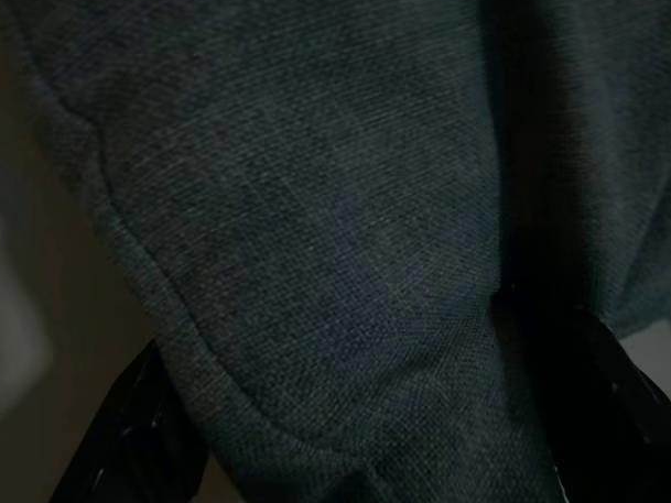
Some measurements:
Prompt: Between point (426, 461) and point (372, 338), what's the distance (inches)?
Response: 0.9 inches

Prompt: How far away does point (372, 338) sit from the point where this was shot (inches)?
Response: 2.5 inches

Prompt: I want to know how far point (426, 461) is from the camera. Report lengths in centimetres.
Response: 6.8 centimetres

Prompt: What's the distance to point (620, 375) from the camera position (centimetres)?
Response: 7.0 centimetres

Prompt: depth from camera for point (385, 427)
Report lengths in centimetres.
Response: 6.6 centimetres

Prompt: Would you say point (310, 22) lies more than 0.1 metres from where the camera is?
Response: No

